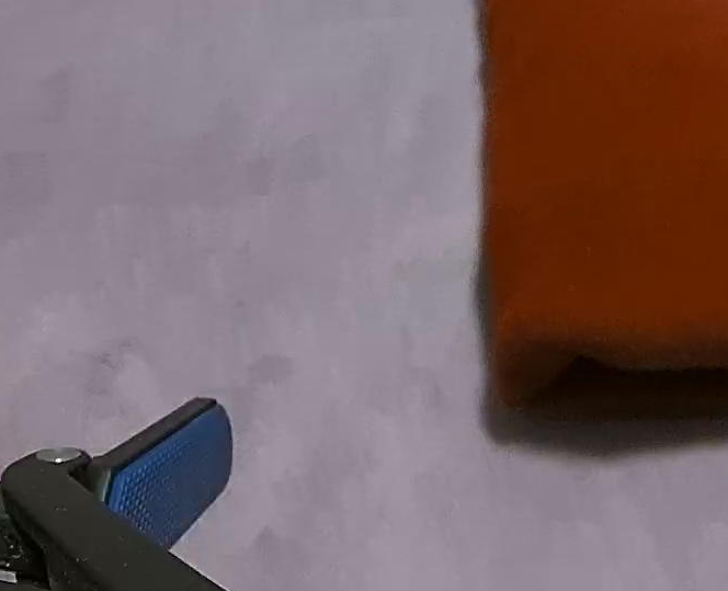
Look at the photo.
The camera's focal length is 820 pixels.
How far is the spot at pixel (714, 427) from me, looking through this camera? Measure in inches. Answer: 10.0
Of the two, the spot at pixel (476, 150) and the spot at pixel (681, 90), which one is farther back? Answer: spot at pixel (476, 150)
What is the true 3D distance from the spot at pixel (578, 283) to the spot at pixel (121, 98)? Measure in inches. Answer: 9.5
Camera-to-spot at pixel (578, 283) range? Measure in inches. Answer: 9.6
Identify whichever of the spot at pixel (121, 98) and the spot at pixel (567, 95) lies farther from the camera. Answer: spot at pixel (121, 98)
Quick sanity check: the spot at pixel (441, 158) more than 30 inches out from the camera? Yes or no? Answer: No
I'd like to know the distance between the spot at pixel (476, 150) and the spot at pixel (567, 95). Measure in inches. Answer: 2.2
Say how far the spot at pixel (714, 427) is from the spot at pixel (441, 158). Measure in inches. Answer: 6.1
